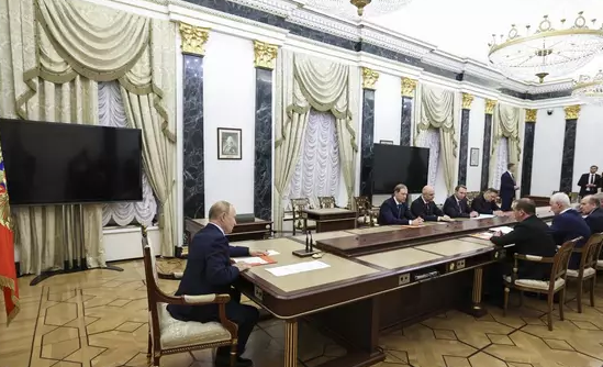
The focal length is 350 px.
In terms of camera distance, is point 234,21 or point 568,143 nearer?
point 234,21

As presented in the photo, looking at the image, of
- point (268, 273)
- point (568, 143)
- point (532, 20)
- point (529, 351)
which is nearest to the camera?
point (268, 273)

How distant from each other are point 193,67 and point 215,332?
435cm

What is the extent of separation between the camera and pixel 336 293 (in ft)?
7.33

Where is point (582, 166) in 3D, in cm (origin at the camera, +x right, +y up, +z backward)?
(878, 52, -1083)

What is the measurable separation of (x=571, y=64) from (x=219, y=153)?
550 cm

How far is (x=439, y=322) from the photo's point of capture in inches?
135

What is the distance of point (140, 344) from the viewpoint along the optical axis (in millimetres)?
2939

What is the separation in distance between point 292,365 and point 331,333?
835 mm

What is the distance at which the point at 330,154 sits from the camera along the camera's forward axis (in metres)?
7.41

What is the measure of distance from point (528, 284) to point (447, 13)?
17.5ft

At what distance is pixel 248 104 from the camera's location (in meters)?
6.07

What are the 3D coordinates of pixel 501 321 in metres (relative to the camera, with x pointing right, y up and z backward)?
(2.05, -1.42, -3.52)

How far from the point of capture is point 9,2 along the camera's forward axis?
4.26 m

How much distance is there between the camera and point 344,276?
2.41 m

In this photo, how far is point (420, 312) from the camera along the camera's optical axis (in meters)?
3.45

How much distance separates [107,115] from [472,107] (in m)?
9.13

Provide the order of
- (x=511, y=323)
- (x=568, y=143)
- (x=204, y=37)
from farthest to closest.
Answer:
(x=568, y=143), (x=204, y=37), (x=511, y=323)

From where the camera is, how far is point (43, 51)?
14.7 ft

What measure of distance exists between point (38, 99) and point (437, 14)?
22.0ft

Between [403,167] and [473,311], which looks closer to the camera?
[473,311]

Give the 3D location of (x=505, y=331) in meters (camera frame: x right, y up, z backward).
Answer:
(1.97, -1.42, -3.30)

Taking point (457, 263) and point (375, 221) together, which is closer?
point (457, 263)
